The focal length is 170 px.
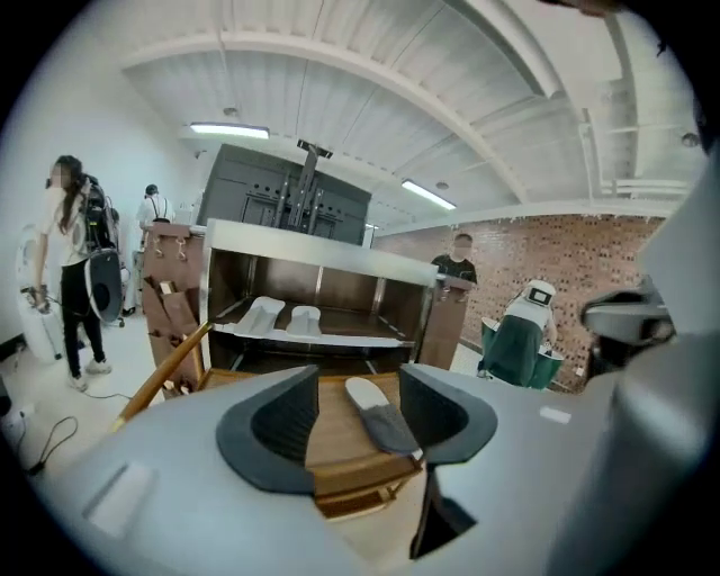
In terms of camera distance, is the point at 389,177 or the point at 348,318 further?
the point at 389,177

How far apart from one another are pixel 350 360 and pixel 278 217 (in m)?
0.983

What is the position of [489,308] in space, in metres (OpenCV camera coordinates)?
(2.346, 0.411, 2.665)

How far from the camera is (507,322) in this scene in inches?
69.13

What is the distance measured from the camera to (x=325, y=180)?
1.127m

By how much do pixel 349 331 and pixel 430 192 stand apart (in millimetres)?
2865

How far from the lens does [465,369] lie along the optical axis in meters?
2.114

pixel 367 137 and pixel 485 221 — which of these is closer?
pixel 367 137

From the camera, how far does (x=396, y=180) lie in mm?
3050

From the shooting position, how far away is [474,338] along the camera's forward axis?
113.04 inches

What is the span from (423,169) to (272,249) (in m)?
3.162

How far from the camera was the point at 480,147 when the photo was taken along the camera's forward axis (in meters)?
1.456

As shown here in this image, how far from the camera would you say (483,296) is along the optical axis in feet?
9.226

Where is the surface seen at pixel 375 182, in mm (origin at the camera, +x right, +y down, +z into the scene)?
(297, -2241, 3333)

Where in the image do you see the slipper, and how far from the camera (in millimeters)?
(377, 415), 357 millimeters

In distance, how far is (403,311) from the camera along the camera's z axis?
2.493 feet

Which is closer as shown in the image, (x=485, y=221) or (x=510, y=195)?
(x=510, y=195)

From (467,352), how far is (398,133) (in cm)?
374.8
